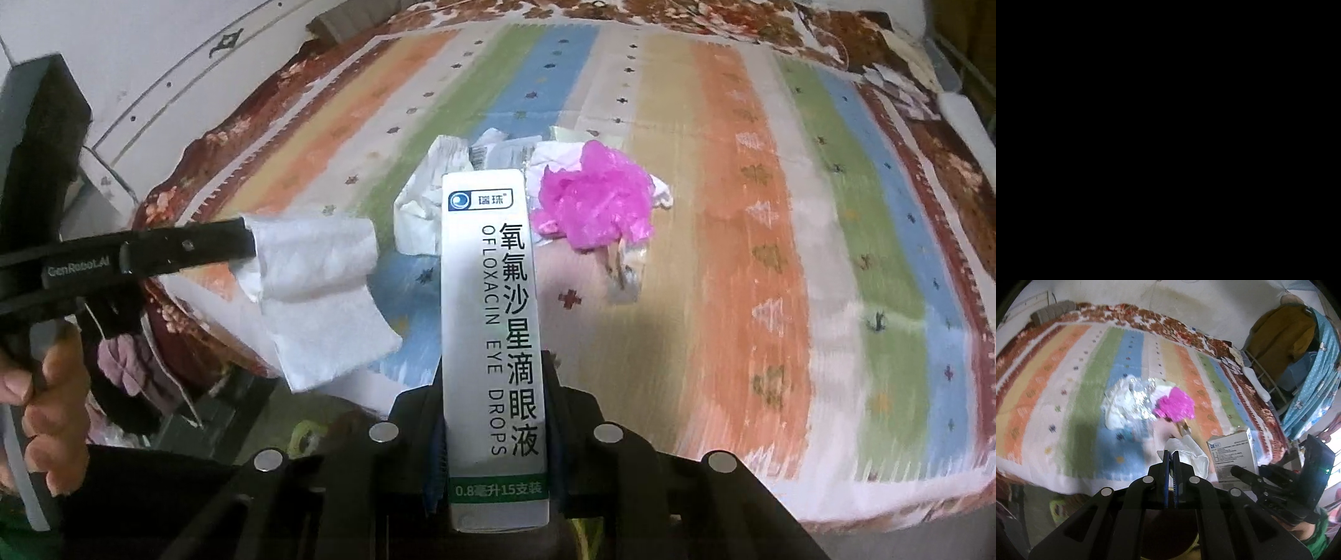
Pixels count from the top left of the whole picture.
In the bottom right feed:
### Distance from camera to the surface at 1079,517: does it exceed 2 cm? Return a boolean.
true

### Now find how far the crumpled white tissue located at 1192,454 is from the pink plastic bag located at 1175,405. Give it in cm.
I'd say 23.2 cm.

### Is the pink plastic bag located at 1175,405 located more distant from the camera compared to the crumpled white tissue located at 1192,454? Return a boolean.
true

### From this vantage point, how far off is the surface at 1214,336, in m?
1.116 m from the camera.

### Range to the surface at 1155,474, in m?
It's about 0.089 m away.

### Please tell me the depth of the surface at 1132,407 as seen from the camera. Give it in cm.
About 34.2 cm from the camera.

